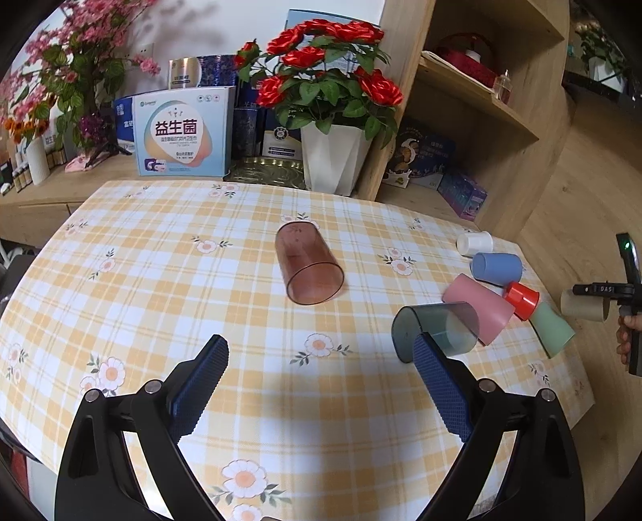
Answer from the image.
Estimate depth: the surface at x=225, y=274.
~311 mm

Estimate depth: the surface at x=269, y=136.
~670 mm

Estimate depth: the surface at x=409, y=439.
~196 mm

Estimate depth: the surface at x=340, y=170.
~509 mm

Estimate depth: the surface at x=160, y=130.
~454 mm

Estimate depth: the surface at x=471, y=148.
~686 mm

